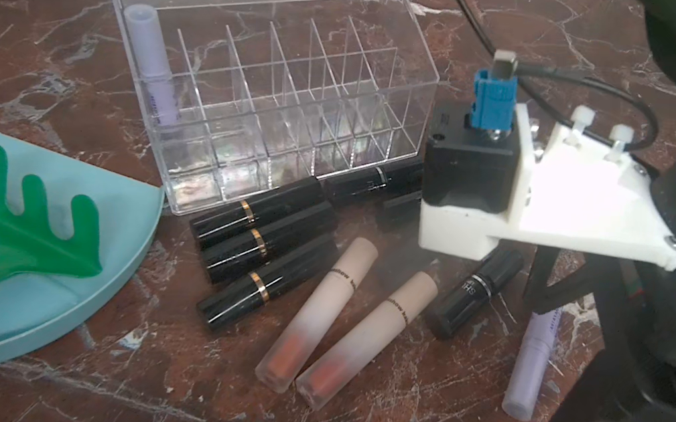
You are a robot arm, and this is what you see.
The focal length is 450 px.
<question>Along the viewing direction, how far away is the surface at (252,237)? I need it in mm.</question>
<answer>274 millimeters</answer>
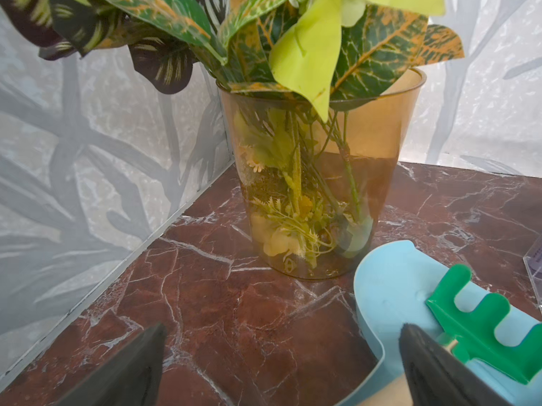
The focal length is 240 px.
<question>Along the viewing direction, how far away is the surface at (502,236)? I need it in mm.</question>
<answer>266 millimeters</answer>
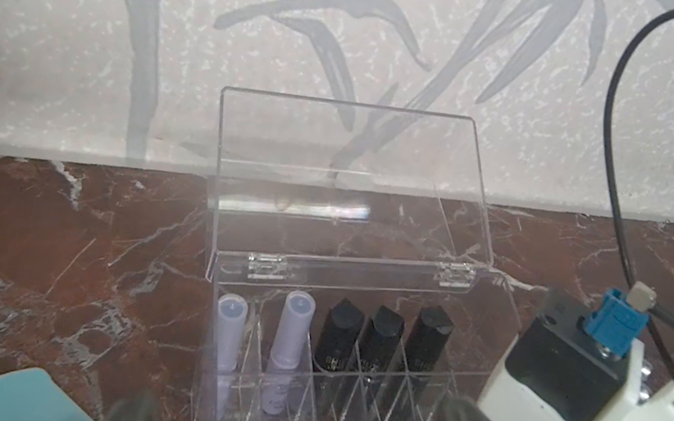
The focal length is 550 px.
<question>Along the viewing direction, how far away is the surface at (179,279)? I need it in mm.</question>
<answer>412 millimeters</answer>
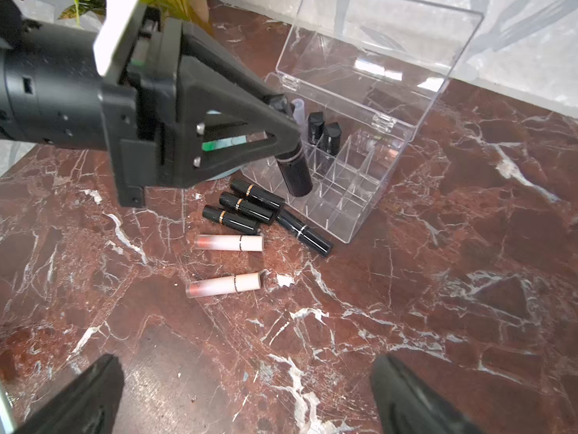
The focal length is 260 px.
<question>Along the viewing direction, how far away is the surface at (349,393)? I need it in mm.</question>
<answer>279 millimeters</answer>
